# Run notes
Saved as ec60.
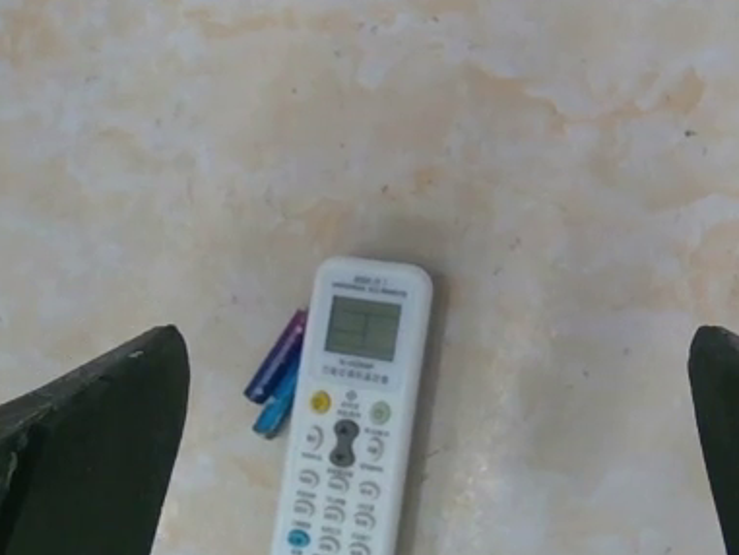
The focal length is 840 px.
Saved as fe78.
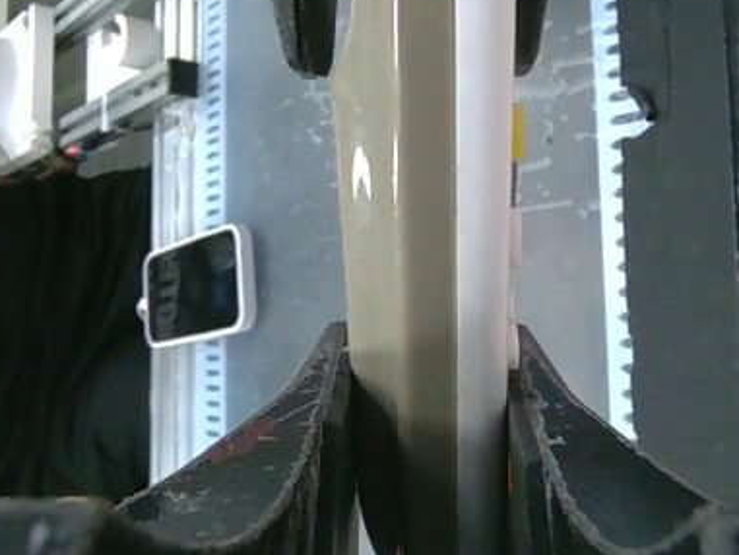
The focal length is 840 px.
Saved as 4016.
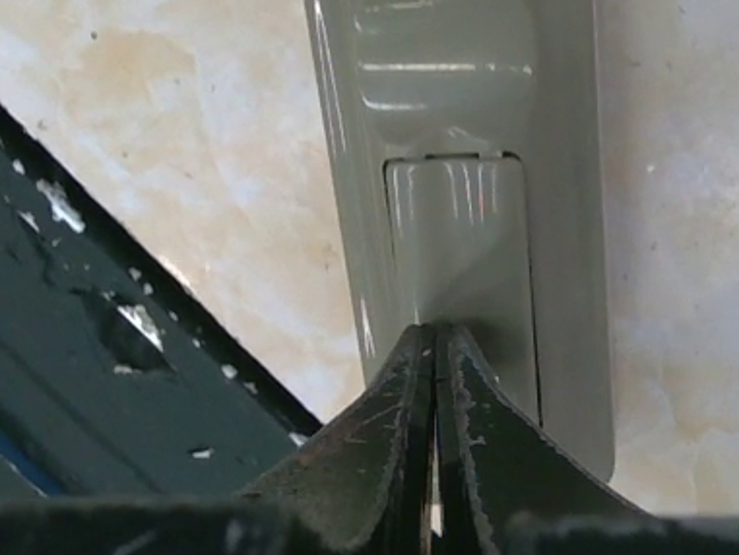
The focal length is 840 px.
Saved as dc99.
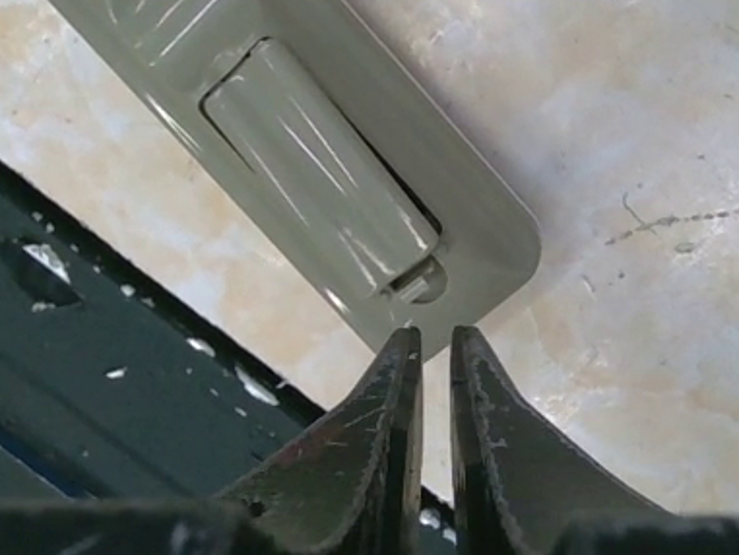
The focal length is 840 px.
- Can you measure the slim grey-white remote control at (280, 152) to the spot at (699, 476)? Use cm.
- 13.2 cm
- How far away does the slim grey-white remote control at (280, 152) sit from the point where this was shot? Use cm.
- 18.4 cm
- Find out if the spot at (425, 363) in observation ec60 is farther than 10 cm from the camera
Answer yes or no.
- Yes
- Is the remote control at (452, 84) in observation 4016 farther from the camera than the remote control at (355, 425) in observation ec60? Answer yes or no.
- No
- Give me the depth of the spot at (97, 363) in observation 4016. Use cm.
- 20.4 cm
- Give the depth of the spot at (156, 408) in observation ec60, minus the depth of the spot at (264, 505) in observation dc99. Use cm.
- 6.1 cm
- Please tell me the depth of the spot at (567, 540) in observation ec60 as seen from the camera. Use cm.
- 32.5 cm
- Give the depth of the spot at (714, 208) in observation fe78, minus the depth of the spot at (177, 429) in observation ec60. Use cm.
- 17.5 cm
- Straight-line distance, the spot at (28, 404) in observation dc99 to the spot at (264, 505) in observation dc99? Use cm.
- 19.0 cm
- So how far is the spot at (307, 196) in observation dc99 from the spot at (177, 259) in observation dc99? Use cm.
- 5.3 cm
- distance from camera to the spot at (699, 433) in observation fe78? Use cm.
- 33.0 cm
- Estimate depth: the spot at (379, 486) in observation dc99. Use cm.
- 8.2 cm
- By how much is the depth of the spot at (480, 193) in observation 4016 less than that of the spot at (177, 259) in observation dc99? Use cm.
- 8.5 cm
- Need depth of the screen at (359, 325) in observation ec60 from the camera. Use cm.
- 33.7 cm
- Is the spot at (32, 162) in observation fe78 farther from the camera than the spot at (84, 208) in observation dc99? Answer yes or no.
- Yes
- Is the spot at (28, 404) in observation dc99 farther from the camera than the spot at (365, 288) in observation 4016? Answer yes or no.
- Yes
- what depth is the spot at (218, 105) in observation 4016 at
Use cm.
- 17.2 cm
